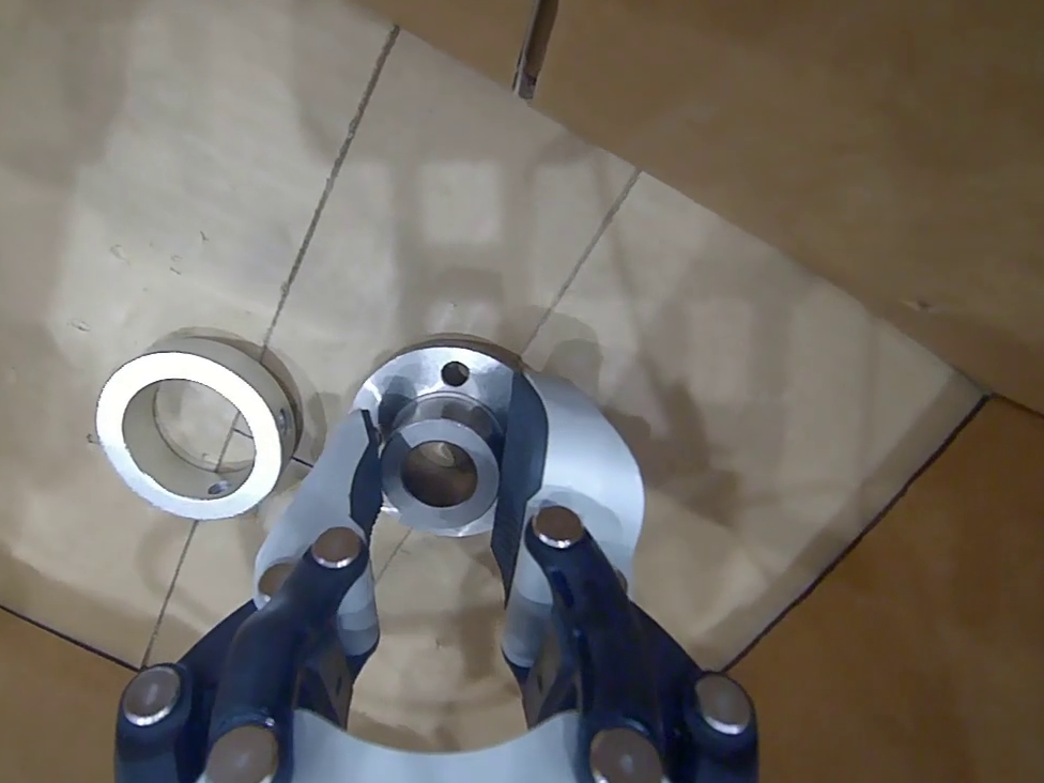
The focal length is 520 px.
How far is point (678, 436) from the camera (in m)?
0.145
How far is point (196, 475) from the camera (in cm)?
15.4
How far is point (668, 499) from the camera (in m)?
0.152
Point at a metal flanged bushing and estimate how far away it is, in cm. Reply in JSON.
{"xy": [440, 399], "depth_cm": 13.5}
